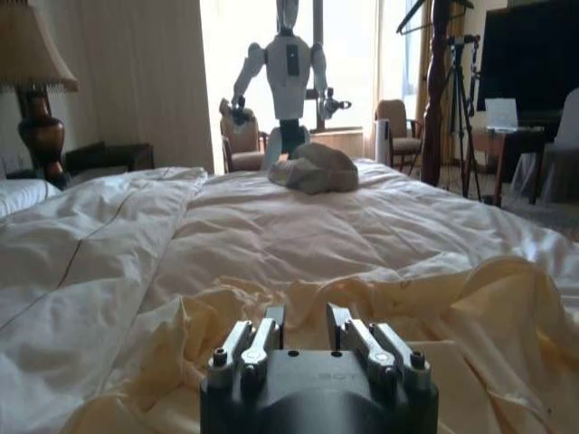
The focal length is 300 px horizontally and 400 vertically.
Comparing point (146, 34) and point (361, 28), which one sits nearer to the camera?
point (146, 34)

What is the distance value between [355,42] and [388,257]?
4.61 meters

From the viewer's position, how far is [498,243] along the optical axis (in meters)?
0.73

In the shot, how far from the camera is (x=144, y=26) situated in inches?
119.38

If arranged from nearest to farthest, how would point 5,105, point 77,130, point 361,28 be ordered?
point 5,105, point 77,130, point 361,28

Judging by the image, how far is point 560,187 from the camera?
10.444ft

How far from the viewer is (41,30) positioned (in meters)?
1.64

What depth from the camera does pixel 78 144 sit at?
259.0cm

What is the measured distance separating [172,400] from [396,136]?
4533 mm

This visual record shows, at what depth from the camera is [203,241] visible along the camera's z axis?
0.81 metres

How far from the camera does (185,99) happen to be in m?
3.22

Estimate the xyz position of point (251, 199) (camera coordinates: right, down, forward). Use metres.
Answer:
(-0.179, -0.062, 1.223)

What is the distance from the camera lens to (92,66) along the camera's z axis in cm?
295.0

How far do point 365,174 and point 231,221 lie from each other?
0.79 metres

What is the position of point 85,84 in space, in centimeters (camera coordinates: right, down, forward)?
(-204.0, -98.7, 284.9)

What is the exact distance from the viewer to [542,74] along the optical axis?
3.56 metres

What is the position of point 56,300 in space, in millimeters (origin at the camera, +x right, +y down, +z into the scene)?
(-420, 108, 514)

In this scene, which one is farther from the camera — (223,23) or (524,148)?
(223,23)

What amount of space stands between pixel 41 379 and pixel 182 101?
3167mm

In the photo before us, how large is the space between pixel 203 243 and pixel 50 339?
384 mm

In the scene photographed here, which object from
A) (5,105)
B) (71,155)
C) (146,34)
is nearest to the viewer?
(5,105)

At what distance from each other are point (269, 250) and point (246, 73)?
131.9cm

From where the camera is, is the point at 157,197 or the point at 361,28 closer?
the point at 157,197
